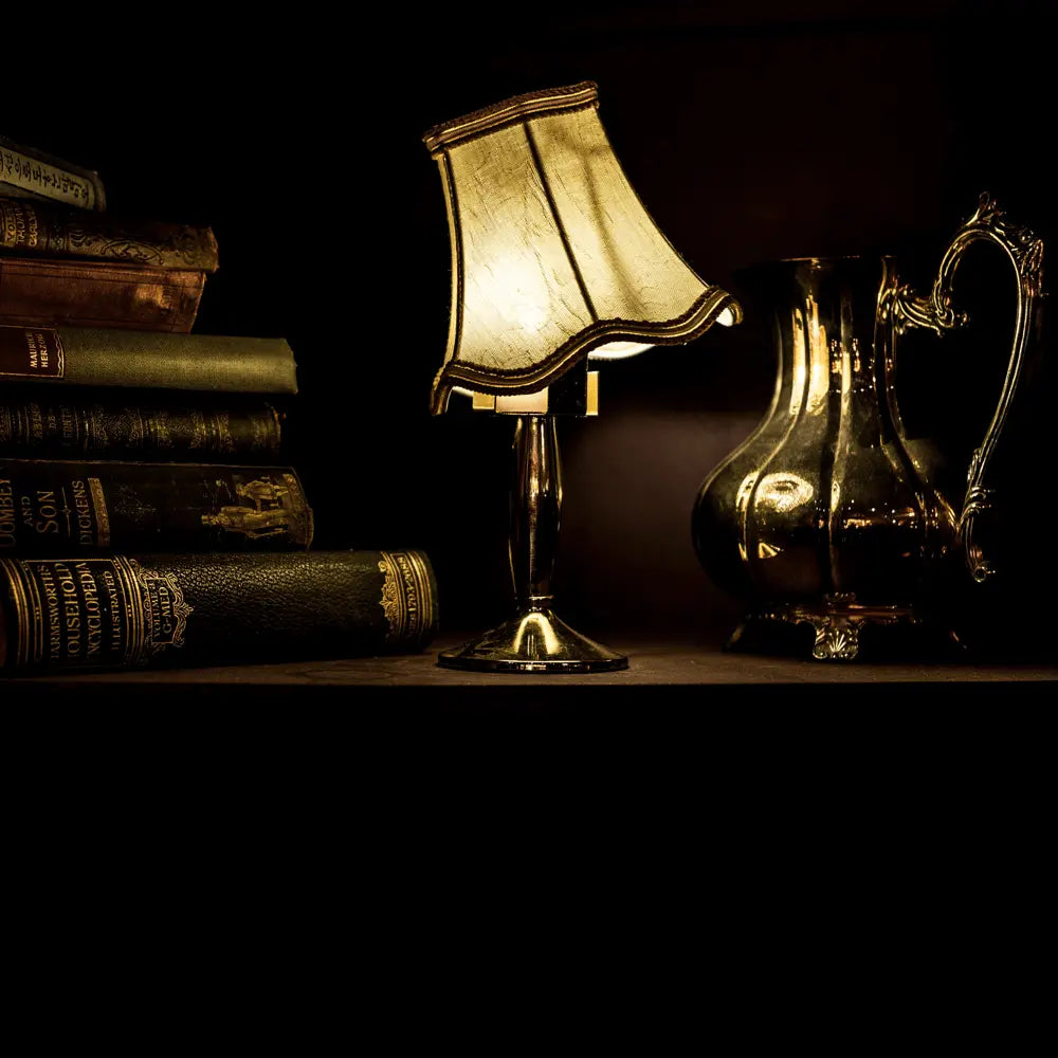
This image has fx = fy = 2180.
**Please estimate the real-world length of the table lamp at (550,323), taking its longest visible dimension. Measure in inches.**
11.9 inches

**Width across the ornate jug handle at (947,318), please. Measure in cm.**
7.2 centimetres

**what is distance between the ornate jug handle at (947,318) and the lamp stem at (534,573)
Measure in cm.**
27.7 centimetres

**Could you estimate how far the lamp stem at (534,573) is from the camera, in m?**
1.177 metres

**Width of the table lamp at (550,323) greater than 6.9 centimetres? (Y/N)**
Y

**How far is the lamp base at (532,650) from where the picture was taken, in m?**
1.135 metres

